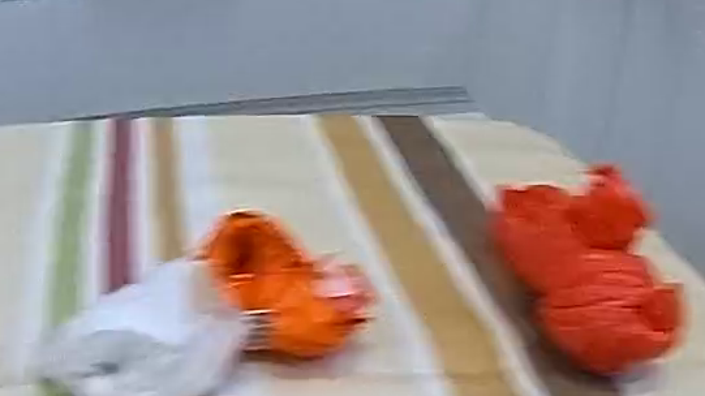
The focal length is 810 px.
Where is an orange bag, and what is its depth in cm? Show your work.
Pixel: (308, 302)
Endpoints: (200, 247), (350, 335)
Apparent span = sqrt((350 - 200)^2 + (335 - 247)^2) = 174 px
Real span ≈ 5.5 cm
Depth = focal length * real span / apparent span = 810 * 5.5 / 174 = 25.6 cm
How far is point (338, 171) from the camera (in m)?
0.37
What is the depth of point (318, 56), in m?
0.68
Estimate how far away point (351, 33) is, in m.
0.68
